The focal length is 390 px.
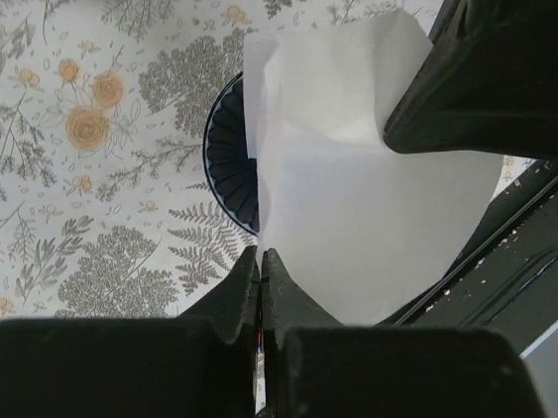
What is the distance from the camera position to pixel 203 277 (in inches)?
15.47

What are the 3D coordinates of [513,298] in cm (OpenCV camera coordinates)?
(26.4, 10.1, 44.2)

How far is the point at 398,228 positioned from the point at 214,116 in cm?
10.0

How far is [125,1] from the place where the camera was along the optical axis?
13.74 inches

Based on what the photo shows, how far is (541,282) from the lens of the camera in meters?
0.444

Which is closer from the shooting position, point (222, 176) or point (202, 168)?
point (222, 176)

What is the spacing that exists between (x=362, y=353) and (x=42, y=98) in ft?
1.338

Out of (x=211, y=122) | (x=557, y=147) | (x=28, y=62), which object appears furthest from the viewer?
(x=28, y=62)

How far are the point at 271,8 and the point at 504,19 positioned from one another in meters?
0.333

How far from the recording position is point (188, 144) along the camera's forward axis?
1.227 feet

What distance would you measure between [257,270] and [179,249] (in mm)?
287

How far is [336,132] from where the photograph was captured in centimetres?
15.3

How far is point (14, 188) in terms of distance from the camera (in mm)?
356

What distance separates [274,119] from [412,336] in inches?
4.75

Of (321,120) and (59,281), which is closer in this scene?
(321,120)

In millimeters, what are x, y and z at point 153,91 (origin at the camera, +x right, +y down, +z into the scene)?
(-120, -112, 363)

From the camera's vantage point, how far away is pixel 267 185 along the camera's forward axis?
0.151 meters

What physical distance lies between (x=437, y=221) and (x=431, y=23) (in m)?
0.314

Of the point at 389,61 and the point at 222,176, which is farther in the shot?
the point at 222,176

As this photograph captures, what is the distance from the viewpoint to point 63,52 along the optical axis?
0.347 metres

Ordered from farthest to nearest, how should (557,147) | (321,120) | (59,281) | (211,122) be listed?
(59,281)
(211,122)
(321,120)
(557,147)

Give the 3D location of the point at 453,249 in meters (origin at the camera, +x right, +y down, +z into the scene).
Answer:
(0.072, 0.017, 0.162)

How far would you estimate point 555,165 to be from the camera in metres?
0.436
